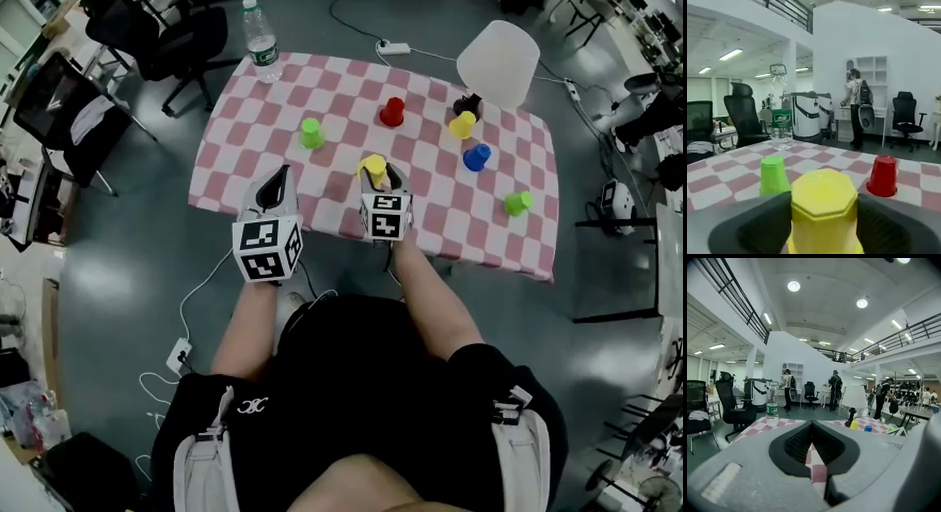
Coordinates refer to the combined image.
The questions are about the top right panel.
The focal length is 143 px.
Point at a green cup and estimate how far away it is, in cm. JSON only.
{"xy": [771, 173], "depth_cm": 27.4}
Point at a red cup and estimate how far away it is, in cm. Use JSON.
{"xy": [884, 175], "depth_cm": 28.5}
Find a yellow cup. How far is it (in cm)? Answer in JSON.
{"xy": [823, 218], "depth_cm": 7.2}
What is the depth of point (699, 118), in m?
1.353
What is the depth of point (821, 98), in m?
3.174
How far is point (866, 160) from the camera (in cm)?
48.0
